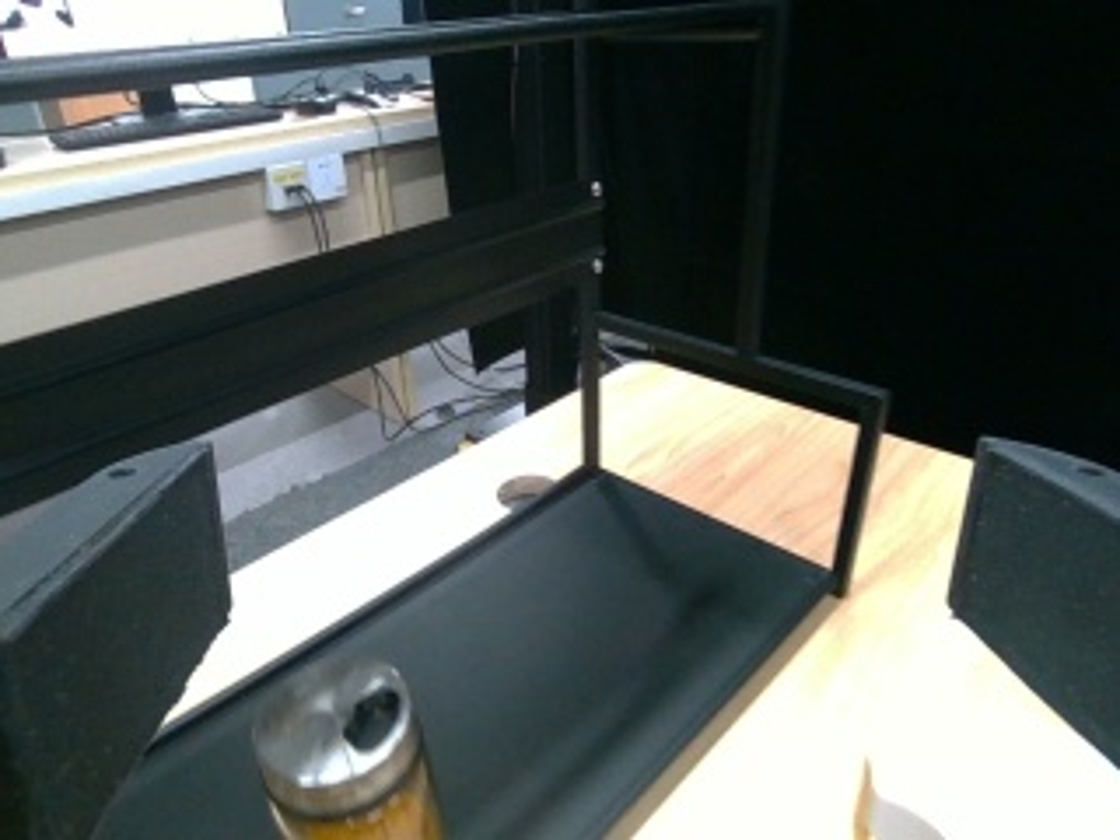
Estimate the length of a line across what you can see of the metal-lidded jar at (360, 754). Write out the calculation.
True span ≈ 5.1 cm
Edge pixels: (265, 776), (422, 740)
Span in the image = √((422 - 265)² + (776 - 740)²) = 161 px
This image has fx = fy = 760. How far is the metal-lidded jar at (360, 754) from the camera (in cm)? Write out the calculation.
Depth = focal length · true span / span in the image = 760 · 5.1 / 161 = 24.1 cm
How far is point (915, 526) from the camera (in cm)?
52.9
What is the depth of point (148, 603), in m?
0.076
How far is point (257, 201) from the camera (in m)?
1.641
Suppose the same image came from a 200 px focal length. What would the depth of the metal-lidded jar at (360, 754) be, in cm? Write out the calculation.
Depth = focal length · true span / span in the image = 200 · 5.1 / 161 = 6.3 cm
